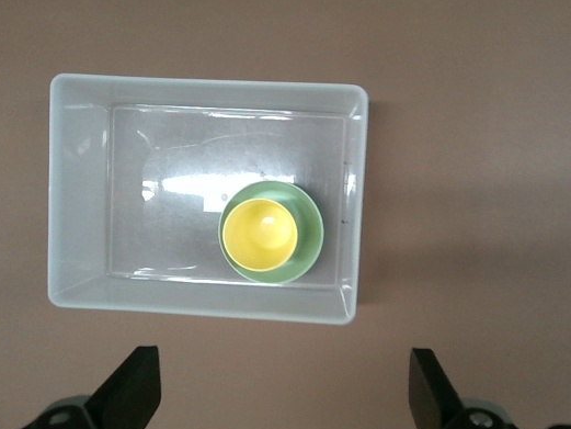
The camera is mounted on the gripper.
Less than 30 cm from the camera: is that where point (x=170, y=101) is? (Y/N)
N
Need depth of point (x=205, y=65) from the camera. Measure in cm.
52.5 cm
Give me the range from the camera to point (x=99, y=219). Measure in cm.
53.4 cm
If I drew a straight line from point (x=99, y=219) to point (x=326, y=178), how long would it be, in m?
0.283 m
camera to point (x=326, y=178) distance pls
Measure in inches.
20.5 in
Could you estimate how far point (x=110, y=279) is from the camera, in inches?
21.4 in
